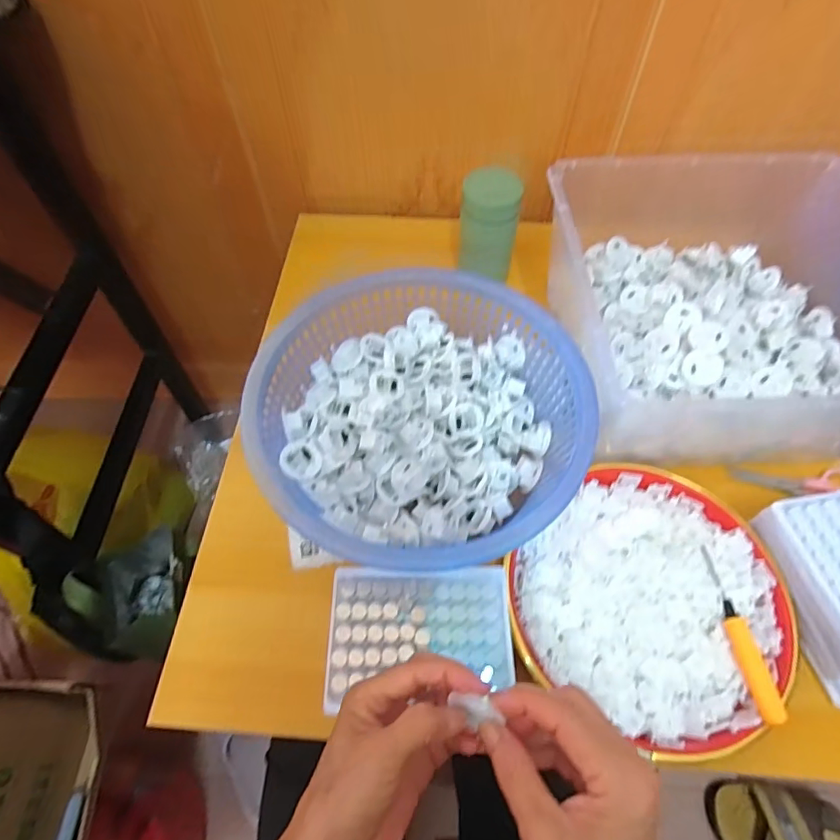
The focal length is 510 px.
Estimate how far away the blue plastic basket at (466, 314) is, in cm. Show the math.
Endpoints: (238, 422), (599, 422)
Physical size ≈ 31.4 cm
Size in the image = 599 - 238 = 361 px
Distance from the camera = focal length * physical size / size in the image = 510 * 31.4 / 361 = 44.4 cm
